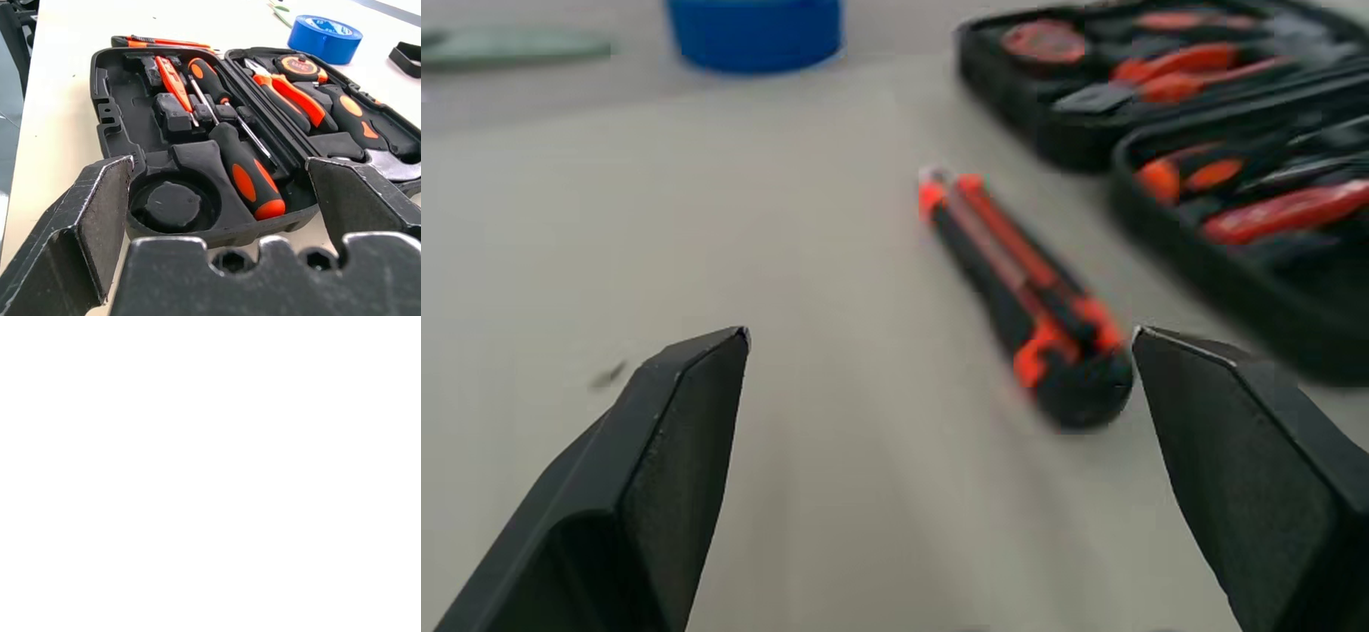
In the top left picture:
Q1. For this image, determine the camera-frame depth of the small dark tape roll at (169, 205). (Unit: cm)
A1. Close to 17.2 cm.

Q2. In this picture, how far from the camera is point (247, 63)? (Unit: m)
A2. It's about 0.345 m away.

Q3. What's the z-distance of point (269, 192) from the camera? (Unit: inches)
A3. About 7.2 in.

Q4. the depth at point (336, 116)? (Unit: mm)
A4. Approximately 284 mm.

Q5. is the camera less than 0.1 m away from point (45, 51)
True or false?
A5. false

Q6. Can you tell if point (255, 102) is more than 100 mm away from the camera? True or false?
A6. true

